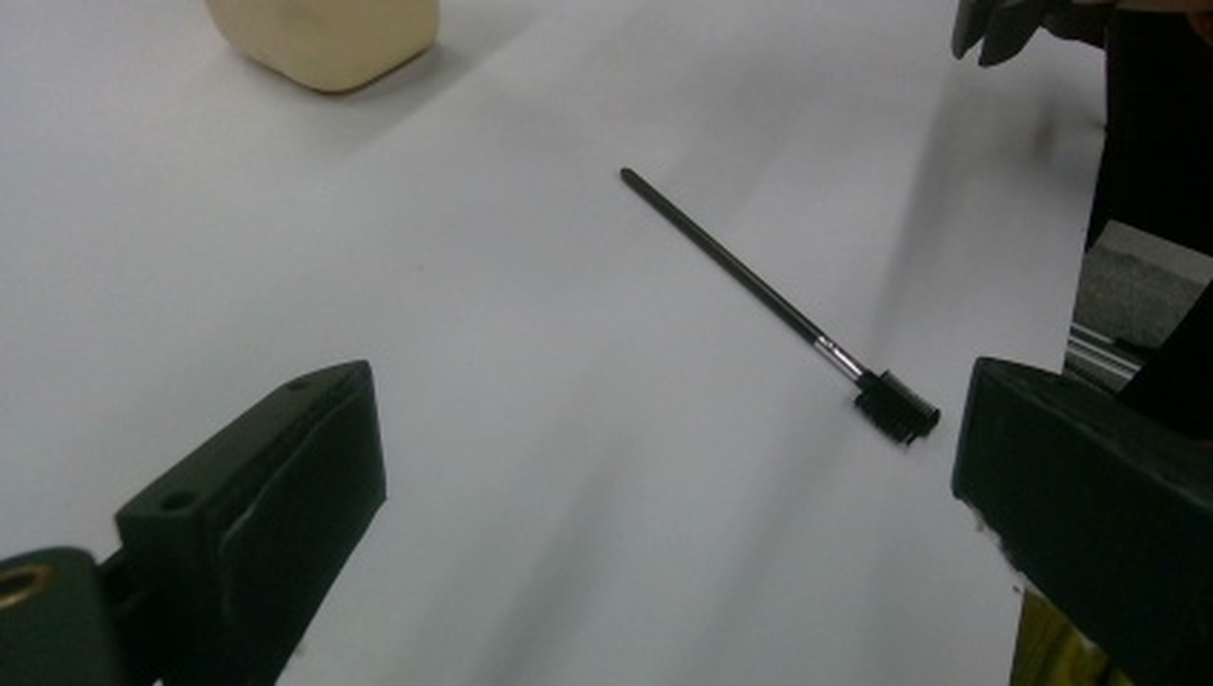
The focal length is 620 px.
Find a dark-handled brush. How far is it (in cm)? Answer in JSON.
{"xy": [902, 415], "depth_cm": 21.4}
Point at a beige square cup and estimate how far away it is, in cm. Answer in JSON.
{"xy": [336, 44], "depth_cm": 26.2}
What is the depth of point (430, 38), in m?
0.31
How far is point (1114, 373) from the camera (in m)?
1.15
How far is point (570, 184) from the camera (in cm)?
27.0
